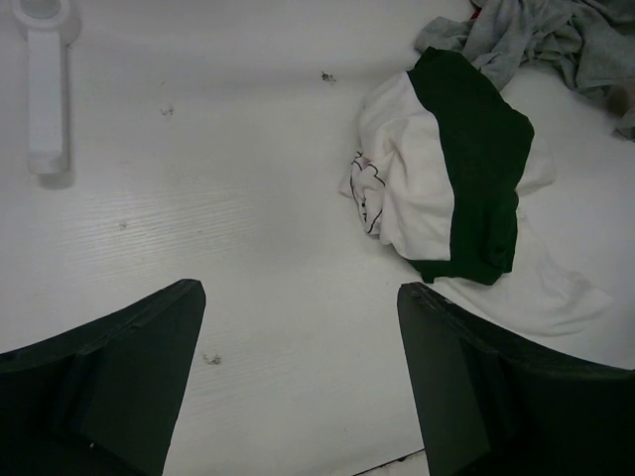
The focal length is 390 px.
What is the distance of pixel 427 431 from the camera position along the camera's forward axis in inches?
4.53

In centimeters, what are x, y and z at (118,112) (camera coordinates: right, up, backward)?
(-21.0, 14.2, -41.5)

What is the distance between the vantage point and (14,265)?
36.0cm

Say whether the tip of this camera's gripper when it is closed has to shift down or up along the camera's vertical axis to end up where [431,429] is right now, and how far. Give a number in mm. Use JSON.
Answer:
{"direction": "down", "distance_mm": 36}

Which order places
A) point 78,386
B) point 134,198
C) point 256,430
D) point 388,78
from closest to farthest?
1. point 78,386
2. point 256,430
3. point 134,198
4. point 388,78

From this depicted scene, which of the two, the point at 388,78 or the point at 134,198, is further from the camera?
the point at 388,78

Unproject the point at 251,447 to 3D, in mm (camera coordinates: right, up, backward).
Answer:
(-58, -192, -363)

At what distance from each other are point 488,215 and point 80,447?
0.402 metres

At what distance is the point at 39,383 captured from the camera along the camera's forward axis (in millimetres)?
61

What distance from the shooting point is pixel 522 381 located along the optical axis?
6.3cm

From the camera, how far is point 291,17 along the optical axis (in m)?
0.490

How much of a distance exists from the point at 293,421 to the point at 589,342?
0.369 meters

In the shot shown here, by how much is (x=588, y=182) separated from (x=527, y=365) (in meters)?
0.575

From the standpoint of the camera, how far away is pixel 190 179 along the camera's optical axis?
41.3 centimetres

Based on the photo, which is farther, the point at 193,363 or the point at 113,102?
the point at 113,102

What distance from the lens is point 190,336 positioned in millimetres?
137

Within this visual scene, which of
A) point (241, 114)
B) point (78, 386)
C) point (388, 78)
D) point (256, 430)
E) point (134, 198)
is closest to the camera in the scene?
point (78, 386)

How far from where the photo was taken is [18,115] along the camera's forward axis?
39.3 cm

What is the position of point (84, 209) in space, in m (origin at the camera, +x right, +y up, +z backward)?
(-0.228, 0.034, -0.384)

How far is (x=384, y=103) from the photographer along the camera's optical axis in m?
0.443

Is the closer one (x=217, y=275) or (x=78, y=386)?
(x=78, y=386)

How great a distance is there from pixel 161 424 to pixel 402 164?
0.355 meters

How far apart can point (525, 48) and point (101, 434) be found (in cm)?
61.5

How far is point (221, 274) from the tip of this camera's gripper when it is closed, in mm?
263

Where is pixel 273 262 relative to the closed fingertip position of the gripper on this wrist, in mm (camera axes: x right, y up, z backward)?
(-37, -2, -261)

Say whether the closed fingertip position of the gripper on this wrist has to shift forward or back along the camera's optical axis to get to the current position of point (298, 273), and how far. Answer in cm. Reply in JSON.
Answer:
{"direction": "forward", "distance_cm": 26.3}

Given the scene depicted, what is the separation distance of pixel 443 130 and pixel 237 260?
0.825ft
